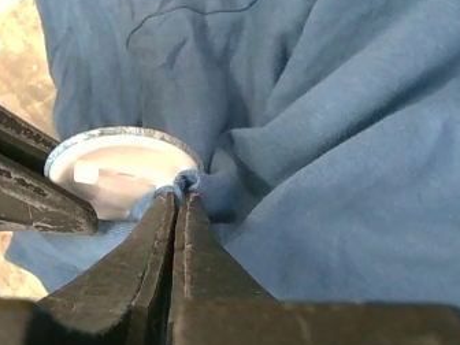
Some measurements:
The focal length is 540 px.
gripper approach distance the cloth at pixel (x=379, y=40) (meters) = 0.059
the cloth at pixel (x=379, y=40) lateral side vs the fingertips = right
